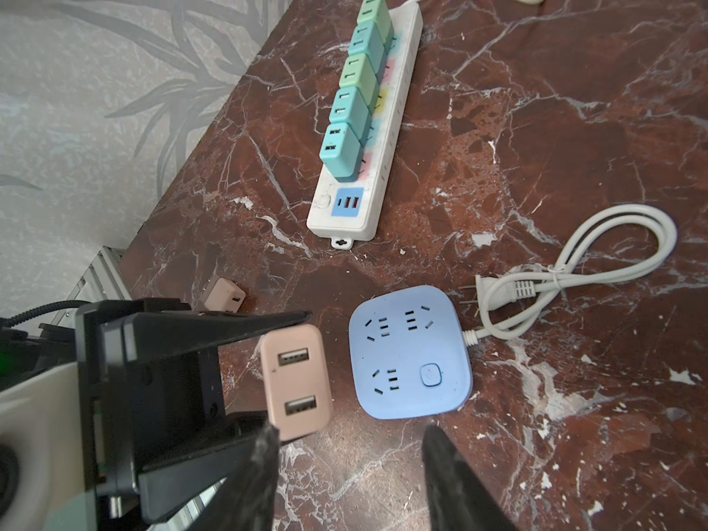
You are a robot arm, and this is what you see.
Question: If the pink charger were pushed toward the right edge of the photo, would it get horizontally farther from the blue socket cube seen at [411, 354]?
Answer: No

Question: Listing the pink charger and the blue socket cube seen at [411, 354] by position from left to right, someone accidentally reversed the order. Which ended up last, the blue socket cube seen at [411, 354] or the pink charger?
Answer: The pink charger

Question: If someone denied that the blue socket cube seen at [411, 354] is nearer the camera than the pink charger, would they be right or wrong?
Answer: Right

